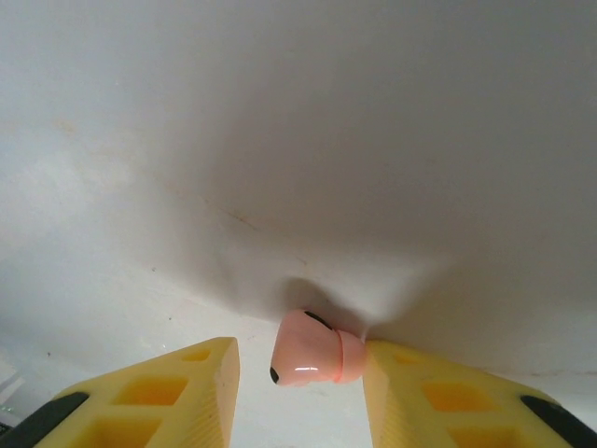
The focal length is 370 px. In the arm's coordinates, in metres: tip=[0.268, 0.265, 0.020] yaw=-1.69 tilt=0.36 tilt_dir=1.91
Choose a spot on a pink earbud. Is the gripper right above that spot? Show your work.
Pink earbud: pixel (312, 352)
Where the gripper would land: (301, 355)
Offset right in the image ≈ 0.004 m
Offset up in the image ≈ 0.010 m
Image right, in the arm's axes = (cos(yaw), sin(yaw)) = (cos(-1.69), sin(-1.69)) = (-0.119, -0.993)
Image up, in the arm's axes = (-sin(yaw), cos(yaw)) = (0.993, -0.119)
Move = offset right × image right + offset up × image up = 0.004 × (-0.119, -0.993) + 0.010 × (0.993, -0.119) = (0.009, -0.005) m
New position = tip + move = (0.268, 0.265) + (0.009, -0.005) = (0.277, 0.260) m
Length of the move = √(0.009² + (-0.005)²) = 0.010 m
Lined up (within 0.02 m)? 0.010 < 0.02, so yes
